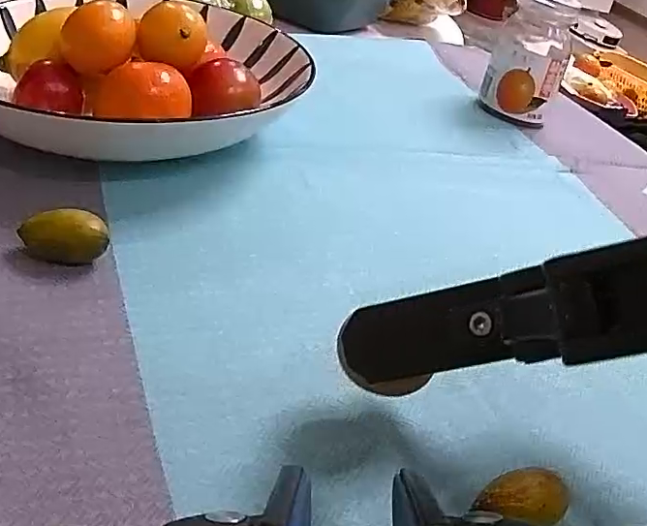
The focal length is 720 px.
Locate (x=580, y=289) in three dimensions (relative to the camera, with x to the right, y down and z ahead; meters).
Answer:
(0.045, 0.004, 0.122)

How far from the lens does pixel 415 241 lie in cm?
28.9

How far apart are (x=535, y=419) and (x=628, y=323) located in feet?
0.346

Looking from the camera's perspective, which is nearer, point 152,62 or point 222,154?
point 152,62

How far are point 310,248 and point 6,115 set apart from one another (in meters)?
0.124

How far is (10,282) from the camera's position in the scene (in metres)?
0.218

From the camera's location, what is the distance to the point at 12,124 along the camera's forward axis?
249 mm

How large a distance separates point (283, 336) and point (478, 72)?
35.3 cm

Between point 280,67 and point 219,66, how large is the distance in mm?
64

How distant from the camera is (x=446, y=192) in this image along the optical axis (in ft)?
1.095

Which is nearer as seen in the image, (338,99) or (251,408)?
(251,408)

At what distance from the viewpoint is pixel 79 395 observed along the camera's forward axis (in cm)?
18.6

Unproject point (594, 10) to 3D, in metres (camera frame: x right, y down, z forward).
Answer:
(1.351, -1.298, 3.345)

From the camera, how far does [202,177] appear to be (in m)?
0.296

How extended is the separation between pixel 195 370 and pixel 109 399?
0.027 metres

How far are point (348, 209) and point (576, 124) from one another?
247mm

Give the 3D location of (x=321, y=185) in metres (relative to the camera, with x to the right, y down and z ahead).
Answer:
(-0.001, -0.033, 0.312)

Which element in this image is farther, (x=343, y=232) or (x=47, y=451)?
(x=343, y=232)

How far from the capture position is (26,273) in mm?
223

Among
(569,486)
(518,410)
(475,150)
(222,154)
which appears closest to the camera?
(569,486)

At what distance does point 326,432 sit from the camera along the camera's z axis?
195mm

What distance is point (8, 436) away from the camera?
0.169 meters

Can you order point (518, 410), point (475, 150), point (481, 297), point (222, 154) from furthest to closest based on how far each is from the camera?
point (475, 150) → point (222, 154) → point (518, 410) → point (481, 297)
